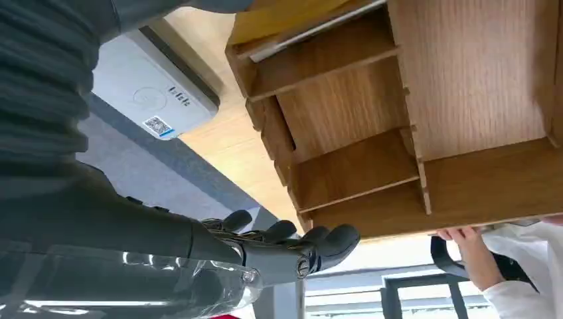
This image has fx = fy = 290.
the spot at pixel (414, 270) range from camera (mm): 3125
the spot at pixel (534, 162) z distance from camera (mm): 211
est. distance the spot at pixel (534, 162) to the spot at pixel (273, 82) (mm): 201
